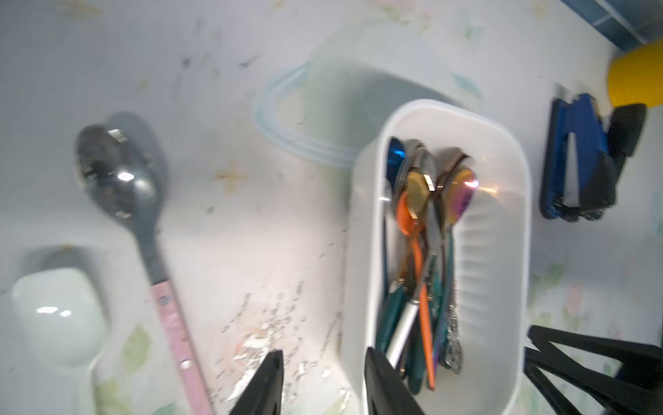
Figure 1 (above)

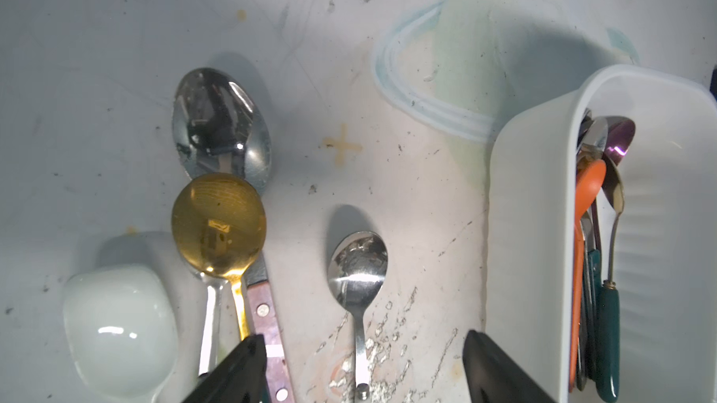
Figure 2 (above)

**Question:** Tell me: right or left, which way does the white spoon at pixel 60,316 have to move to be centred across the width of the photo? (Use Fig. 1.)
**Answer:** Right.

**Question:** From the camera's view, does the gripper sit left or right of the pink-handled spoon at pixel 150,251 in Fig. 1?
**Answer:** Right.

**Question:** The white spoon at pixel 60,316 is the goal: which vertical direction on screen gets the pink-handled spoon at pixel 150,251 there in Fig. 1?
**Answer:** Down.

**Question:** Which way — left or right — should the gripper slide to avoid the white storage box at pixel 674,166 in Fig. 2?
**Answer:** Left.

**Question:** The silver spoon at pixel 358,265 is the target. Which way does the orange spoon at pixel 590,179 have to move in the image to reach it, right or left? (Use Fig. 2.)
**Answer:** Left.

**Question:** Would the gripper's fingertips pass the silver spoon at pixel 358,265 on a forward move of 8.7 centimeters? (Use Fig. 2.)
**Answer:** Yes.

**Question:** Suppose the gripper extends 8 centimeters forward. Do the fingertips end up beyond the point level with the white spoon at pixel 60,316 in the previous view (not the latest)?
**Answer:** Yes.

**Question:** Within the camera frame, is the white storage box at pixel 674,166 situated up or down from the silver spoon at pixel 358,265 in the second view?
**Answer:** Up.

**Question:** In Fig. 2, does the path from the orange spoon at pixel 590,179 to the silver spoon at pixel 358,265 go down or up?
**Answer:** Down.

